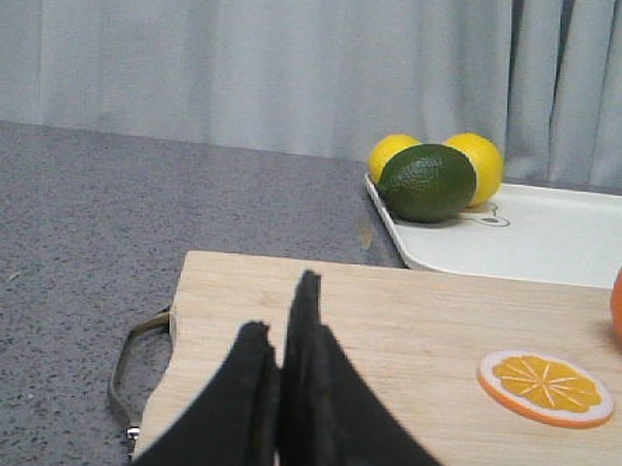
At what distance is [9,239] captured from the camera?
0.437m

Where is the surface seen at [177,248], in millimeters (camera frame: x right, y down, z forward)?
(-90, 10, 457)

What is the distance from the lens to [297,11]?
724 mm

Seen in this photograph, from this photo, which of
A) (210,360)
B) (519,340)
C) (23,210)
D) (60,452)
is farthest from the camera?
(23,210)

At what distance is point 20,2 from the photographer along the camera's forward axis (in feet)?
2.268

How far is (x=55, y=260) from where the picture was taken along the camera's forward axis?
0.415 m

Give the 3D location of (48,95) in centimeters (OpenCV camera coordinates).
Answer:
(-28.2, -14.7, 73.0)

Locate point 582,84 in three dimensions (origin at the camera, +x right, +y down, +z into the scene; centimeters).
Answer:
(30.4, -16.7, 78.1)

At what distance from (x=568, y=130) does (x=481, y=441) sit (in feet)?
1.998

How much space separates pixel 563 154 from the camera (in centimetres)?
80.9

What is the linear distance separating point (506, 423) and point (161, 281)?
0.211 meters

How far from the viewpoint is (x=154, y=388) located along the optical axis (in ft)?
0.981

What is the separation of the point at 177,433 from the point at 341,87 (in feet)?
2.307

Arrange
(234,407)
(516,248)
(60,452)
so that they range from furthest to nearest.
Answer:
(516,248)
(60,452)
(234,407)

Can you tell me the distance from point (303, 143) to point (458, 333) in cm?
45.8

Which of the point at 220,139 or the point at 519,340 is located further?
the point at 220,139

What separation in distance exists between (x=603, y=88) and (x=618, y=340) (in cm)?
50.0

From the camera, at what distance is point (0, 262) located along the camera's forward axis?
40.3 centimetres

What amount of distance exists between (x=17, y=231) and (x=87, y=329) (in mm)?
148

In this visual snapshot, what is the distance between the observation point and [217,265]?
399mm

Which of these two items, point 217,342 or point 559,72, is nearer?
point 217,342

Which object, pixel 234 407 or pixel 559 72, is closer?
pixel 234 407

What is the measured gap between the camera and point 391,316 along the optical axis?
0.363m
